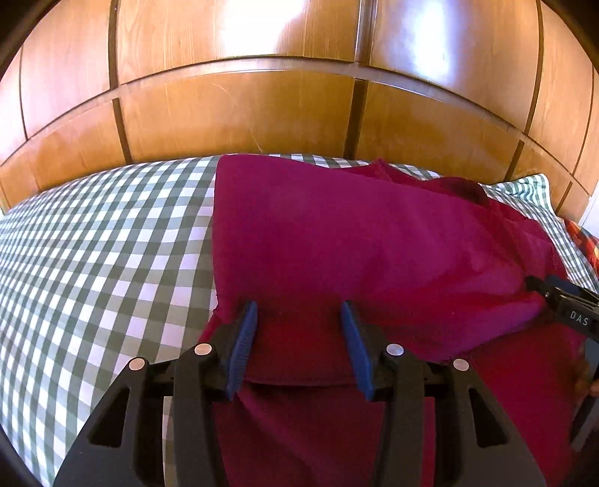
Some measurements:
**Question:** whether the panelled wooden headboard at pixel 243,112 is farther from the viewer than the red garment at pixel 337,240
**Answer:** yes

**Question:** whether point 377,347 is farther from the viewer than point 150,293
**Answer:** no

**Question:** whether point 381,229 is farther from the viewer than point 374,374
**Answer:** yes

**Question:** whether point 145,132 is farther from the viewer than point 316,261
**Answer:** yes

